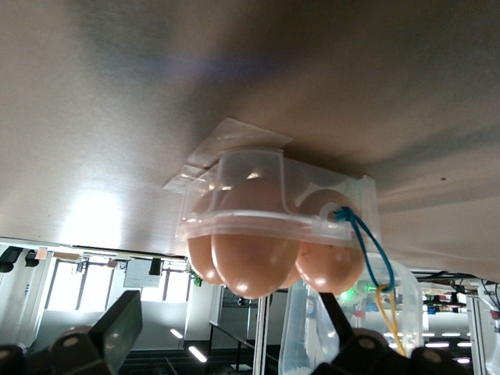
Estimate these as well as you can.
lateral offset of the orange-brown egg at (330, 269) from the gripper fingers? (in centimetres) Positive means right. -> +5.1
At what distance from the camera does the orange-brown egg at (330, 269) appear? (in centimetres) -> 15.3
